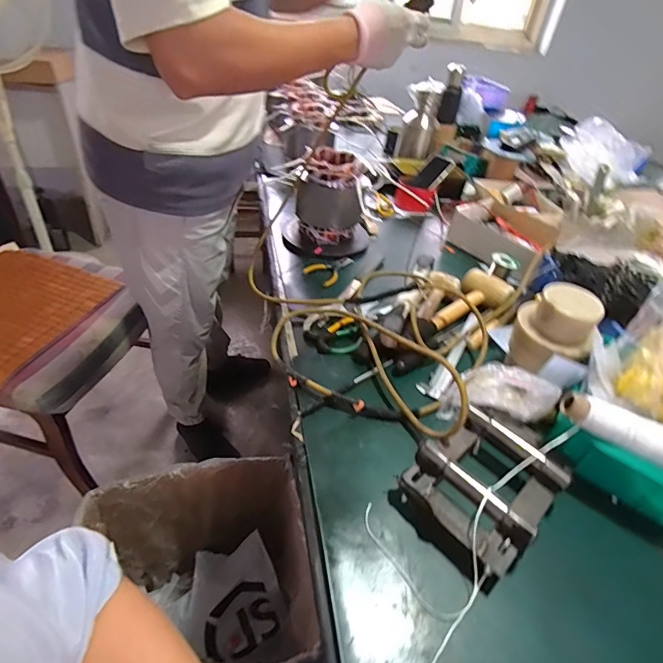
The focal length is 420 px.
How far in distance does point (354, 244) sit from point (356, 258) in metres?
0.03

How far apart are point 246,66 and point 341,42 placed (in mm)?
142

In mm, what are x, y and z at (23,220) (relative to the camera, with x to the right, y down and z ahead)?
(-1540, -555, 2115)

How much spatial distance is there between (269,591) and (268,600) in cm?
2.9

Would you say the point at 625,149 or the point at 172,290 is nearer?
the point at 172,290

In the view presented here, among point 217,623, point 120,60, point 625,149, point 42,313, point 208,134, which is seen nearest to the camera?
point 120,60

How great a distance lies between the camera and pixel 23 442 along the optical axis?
1.05 metres

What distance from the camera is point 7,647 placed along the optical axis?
0.22 metres

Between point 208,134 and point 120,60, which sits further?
point 208,134

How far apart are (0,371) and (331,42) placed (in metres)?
0.83

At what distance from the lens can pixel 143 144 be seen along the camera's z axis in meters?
0.71

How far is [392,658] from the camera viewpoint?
372 mm

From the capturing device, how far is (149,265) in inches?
34.37

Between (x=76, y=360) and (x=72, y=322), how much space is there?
117mm

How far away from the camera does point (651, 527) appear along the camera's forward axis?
0.51 meters

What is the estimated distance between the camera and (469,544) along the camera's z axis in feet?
1.40

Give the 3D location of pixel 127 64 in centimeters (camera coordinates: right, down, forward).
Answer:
(-30.9, -40.4, 64.2)

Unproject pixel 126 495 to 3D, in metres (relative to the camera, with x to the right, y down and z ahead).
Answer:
(-0.376, 0.301, 0.778)

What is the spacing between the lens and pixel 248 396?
1614mm

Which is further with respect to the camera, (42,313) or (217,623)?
(42,313)

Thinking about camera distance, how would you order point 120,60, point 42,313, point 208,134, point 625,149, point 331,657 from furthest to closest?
point 625,149, point 42,313, point 208,134, point 120,60, point 331,657

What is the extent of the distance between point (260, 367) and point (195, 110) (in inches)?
42.47

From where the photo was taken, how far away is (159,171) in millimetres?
750
